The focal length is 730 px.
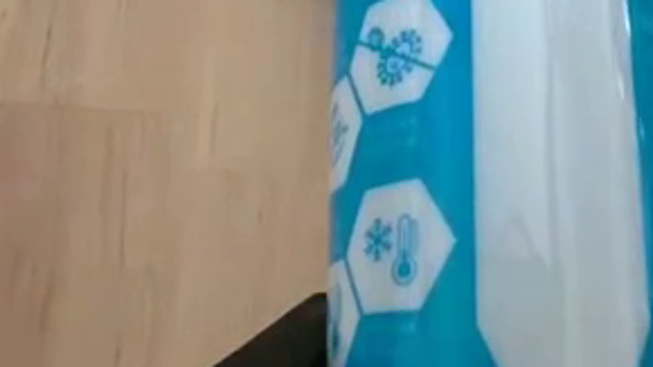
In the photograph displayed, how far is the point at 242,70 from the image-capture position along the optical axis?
7.15 inches

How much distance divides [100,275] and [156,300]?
14 mm

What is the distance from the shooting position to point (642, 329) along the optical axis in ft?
0.23

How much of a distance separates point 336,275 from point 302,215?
8.7 centimetres

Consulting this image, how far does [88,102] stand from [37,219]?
29mm

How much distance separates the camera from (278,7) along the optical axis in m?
0.18

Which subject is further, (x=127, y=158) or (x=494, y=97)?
(x=127, y=158)

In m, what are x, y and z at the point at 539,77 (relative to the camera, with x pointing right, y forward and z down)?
(0.023, 0.076, -0.011)

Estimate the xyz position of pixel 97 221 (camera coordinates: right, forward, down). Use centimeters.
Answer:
(-5.1, 17.5, 0.9)

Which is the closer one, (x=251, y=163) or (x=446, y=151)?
(x=446, y=151)

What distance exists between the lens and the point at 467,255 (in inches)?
2.90

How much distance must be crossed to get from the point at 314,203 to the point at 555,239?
0.343ft

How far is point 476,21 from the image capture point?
0.259ft

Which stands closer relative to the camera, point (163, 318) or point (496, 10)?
point (496, 10)

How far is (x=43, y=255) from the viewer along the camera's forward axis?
0.17 meters

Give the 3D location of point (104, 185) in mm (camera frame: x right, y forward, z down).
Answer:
(-50, 177, 1)

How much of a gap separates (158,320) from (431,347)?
108 mm

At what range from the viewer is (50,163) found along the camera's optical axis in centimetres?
17.9

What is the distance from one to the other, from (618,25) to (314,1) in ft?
0.38

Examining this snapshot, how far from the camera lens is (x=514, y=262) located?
0.07 meters

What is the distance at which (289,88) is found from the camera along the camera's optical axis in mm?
180
